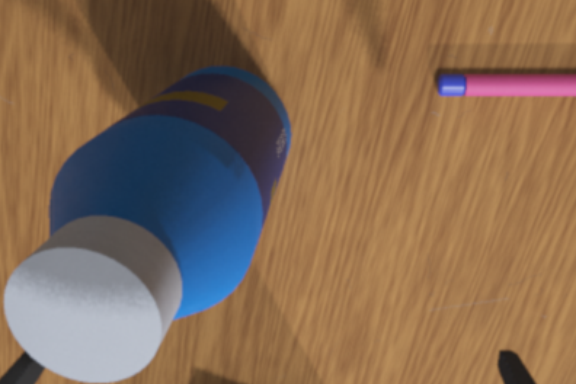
<question>From the wrist camera, does the pen show up left or right of the gripper?</question>
<answer>right</answer>
<question>how far forward must the claw go to be level with the pen
Report lengths in centimetres. No need to be exact. Just the number.</question>
<answer>10</answer>
<question>left or right for the bottle</question>
<answer>left</answer>
<question>Check the wrist cam and decide if the hand goes up or down to aim at the pen.</question>
<answer>up</answer>
<question>wrist view, fingers at the bottle, up or down?</question>
<answer>up</answer>
